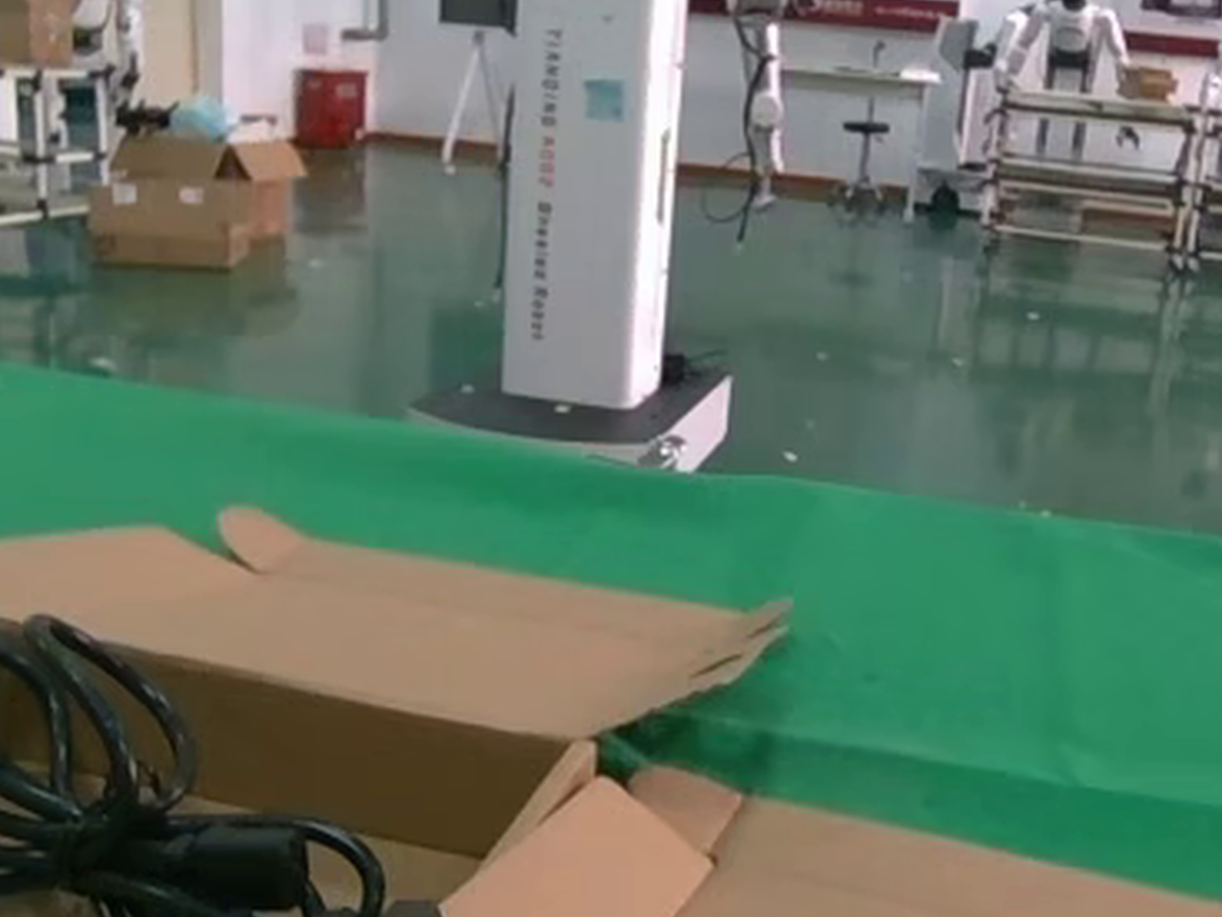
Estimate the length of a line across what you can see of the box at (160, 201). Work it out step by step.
True size ~ 71.3 cm
Opposite edges: (91, 199), (287, 205)
Size in the image = sqrt((287 - 91)**2 + (205 - 199)**2) = 196 px
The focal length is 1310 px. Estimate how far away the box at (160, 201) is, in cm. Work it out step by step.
Distance from the camera = focal length * true size / size in the image = 1310 * 71.3 / 196 = 476.5 cm
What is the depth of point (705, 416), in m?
2.846
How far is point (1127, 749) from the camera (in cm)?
55.2
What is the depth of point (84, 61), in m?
4.830
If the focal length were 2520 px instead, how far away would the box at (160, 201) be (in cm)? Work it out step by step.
Distance from the camera = focal length * true size / size in the image = 2520 * 71.3 / 196 = 916.7 cm
